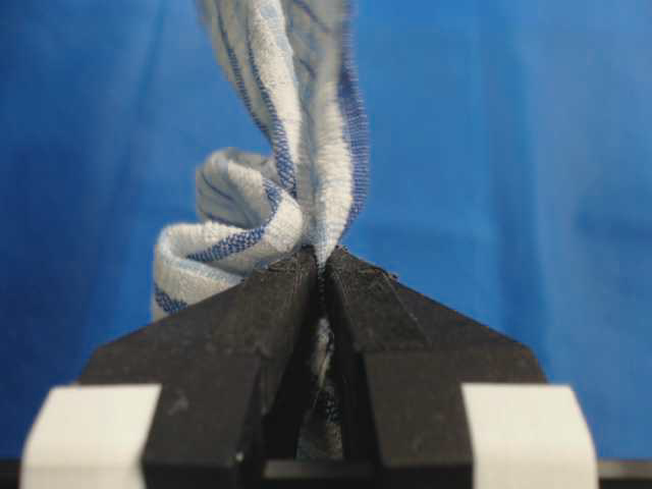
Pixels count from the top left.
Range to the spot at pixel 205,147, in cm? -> 48.9 centimeters, roughly.
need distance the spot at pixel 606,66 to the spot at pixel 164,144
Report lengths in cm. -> Roughly 35.8 centimeters in a straight line.
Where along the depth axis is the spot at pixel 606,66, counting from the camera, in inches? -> Maybe 20.6 inches.
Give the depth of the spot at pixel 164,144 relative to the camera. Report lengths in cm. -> It's about 49.1 centimeters away.
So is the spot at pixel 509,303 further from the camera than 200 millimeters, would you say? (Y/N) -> N
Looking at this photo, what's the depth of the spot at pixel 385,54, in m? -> Around 0.531 meters.
